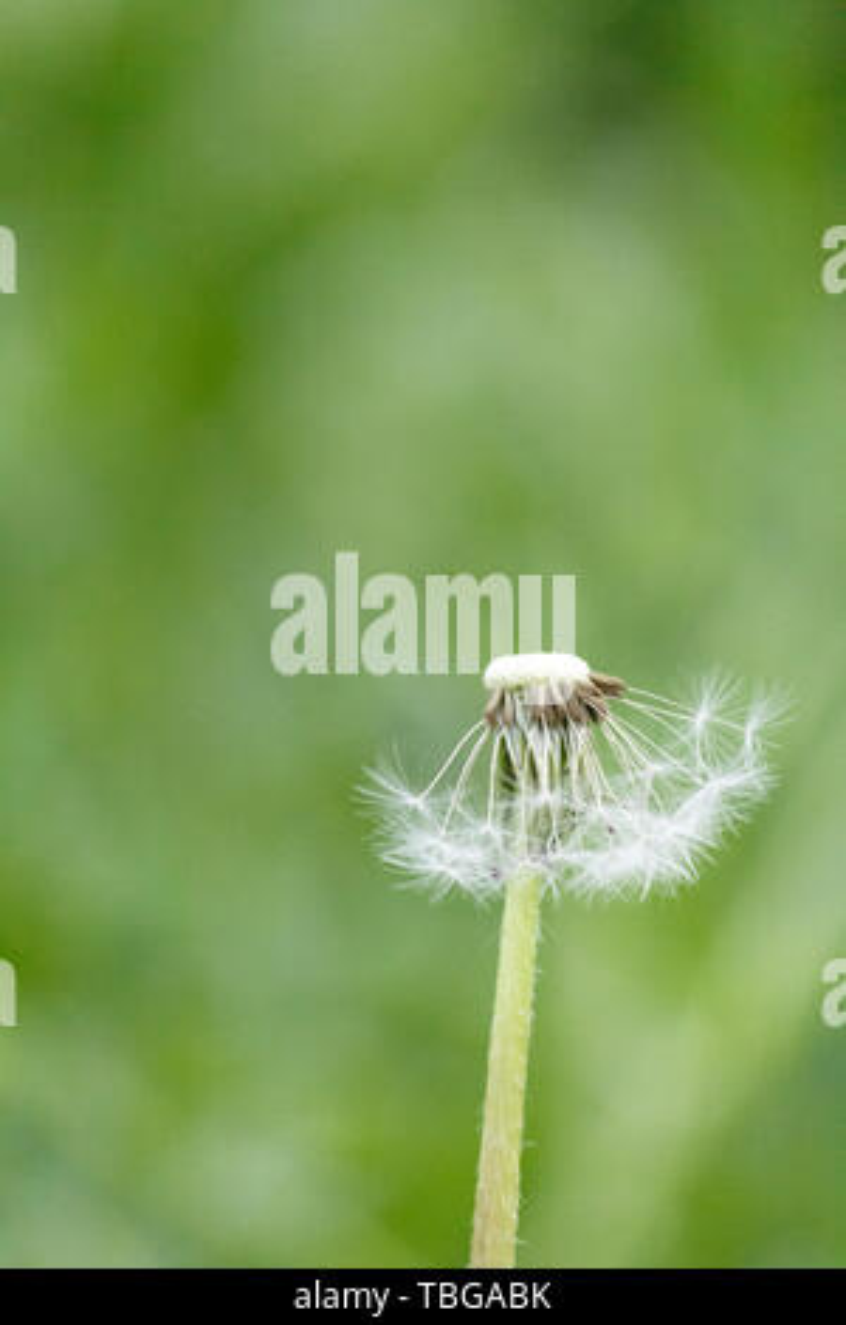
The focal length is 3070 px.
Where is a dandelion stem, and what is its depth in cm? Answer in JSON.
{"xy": [506, 1078], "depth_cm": 29.5}
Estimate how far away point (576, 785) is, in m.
0.316
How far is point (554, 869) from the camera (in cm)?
31.1
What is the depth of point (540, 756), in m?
0.315
